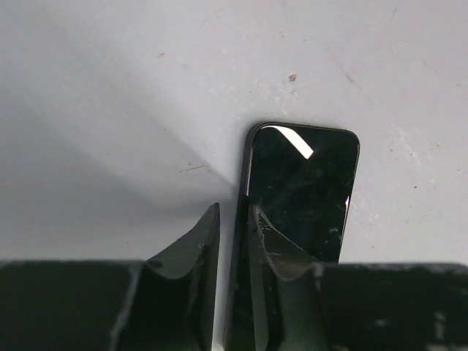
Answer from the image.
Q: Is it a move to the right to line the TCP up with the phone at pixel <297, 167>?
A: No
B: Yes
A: B
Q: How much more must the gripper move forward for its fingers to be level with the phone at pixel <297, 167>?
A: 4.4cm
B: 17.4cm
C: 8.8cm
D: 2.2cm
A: D
